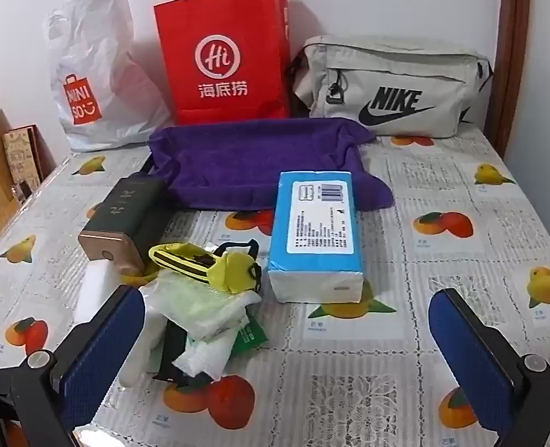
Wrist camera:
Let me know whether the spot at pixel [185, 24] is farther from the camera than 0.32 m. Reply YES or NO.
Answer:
YES.
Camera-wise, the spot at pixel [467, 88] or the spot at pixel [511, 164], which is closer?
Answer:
The spot at pixel [467, 88].
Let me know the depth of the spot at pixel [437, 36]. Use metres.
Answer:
0.575 m.
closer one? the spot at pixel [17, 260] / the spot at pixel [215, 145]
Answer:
The spot at pixel [17, 260].
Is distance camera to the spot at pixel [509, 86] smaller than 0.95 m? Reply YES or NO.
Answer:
YES.
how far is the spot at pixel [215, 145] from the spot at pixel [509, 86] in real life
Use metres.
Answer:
0.659 m.
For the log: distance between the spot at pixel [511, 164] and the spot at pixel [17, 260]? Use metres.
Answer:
1.016 m.
